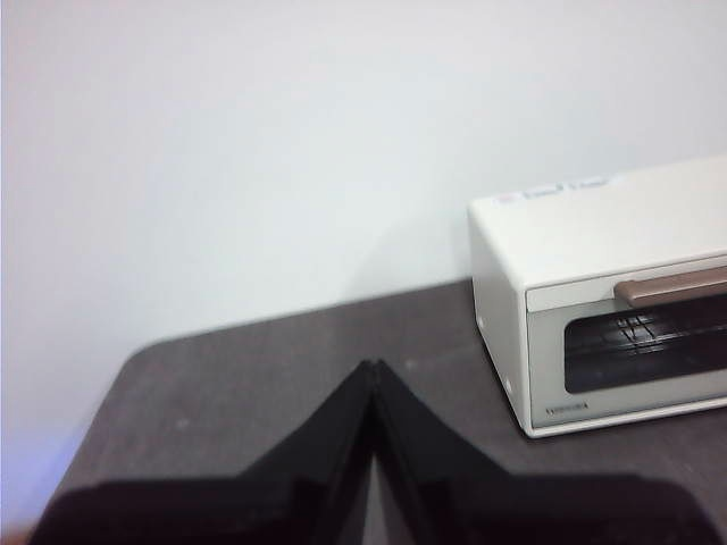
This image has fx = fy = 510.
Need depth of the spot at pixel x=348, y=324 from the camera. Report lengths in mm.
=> Estimated at 793 mm.
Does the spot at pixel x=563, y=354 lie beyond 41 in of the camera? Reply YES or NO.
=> NO.
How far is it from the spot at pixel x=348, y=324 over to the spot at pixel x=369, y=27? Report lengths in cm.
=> Estimated: 41.7 cm.
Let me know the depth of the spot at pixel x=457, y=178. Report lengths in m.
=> Roughly 0.780 m from the viewpoint.
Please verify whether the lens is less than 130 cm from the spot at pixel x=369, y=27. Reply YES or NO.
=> YES.
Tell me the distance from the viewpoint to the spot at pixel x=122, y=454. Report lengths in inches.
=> Roughly 24.6 in.
